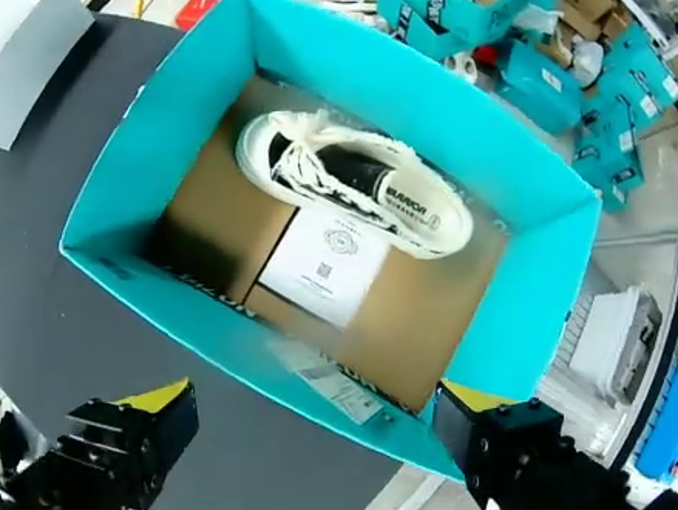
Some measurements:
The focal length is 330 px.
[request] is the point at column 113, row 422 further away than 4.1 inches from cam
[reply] No.
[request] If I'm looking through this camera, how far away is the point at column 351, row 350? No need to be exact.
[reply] ~14 inches.
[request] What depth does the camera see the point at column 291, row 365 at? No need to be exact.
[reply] ~10 inches.
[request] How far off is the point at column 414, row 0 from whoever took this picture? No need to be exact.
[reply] ~33 inches.
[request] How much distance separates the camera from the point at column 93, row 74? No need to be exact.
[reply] ~14 inches.
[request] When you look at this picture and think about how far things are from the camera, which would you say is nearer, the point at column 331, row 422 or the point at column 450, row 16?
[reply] The point at column 331, row 422.
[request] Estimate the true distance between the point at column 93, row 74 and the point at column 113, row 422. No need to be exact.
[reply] ~22 inches.
